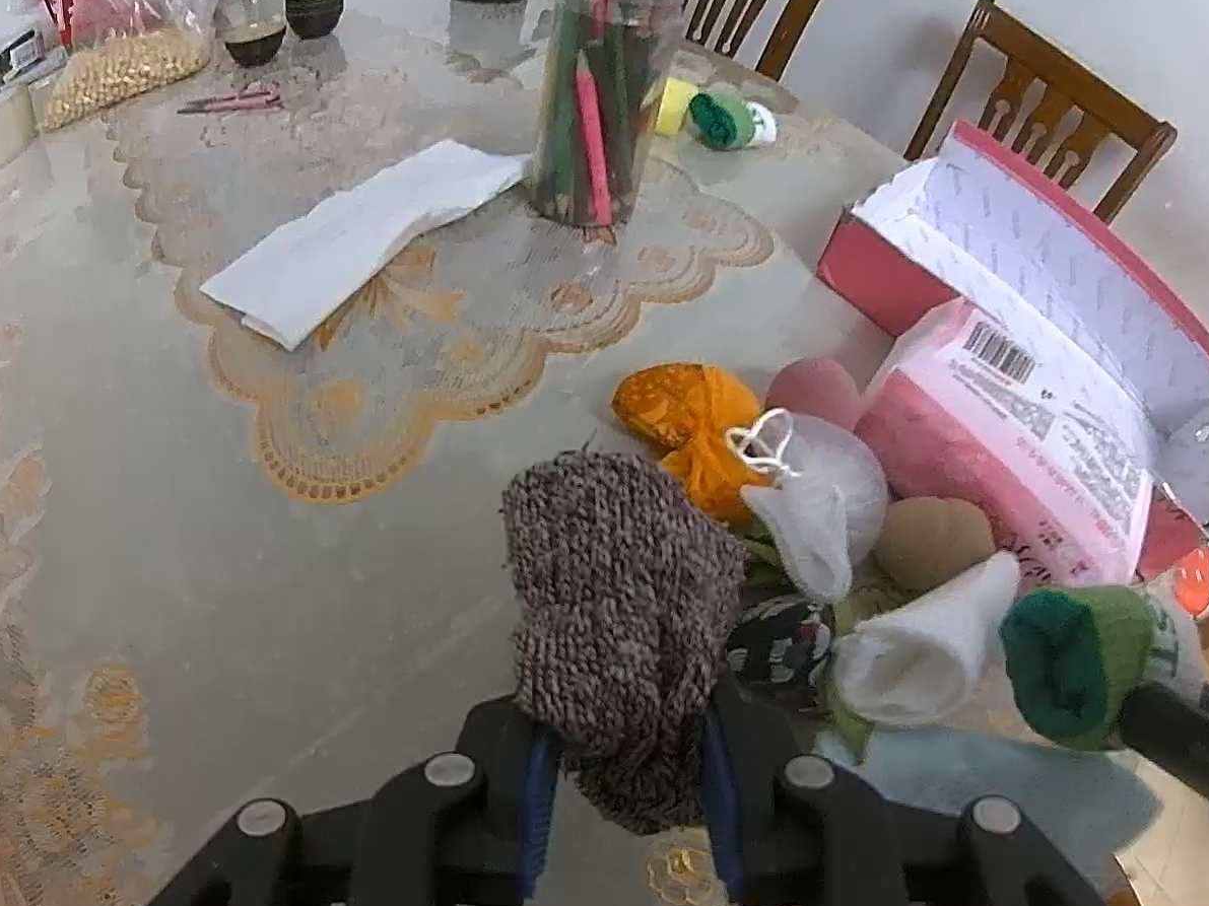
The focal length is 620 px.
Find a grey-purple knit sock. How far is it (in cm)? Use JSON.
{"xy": [625, 576], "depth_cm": 10.6}
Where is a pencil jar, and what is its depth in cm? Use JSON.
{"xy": [614, 40], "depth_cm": 22.5}
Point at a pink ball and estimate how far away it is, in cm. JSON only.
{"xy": [817, 389], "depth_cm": 23.0}
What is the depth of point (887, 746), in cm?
16.2
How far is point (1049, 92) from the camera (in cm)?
68.5
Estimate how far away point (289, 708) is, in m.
0.17
